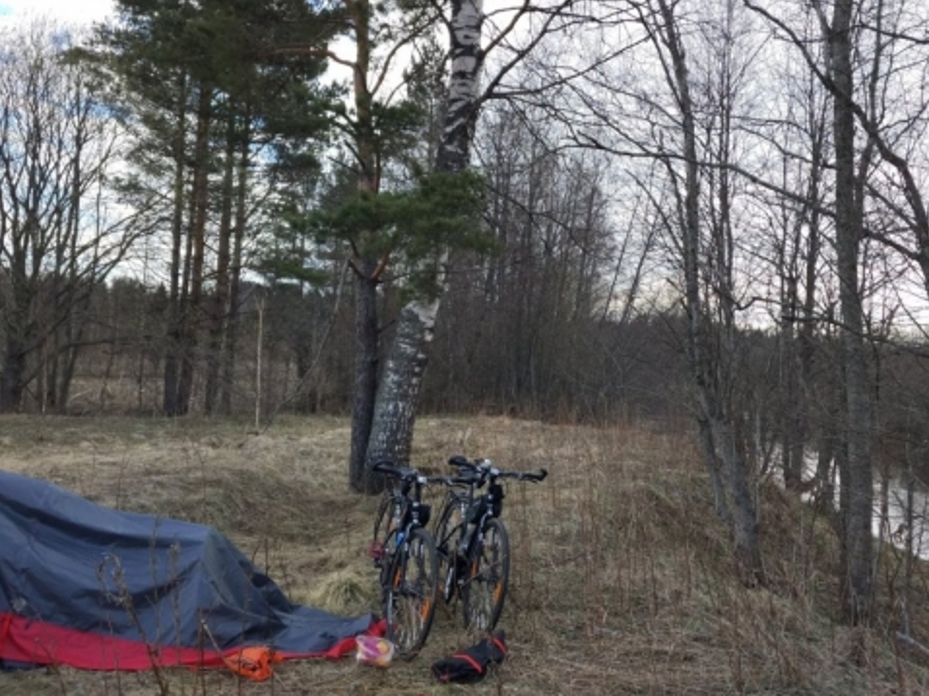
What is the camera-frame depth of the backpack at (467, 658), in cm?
442.2
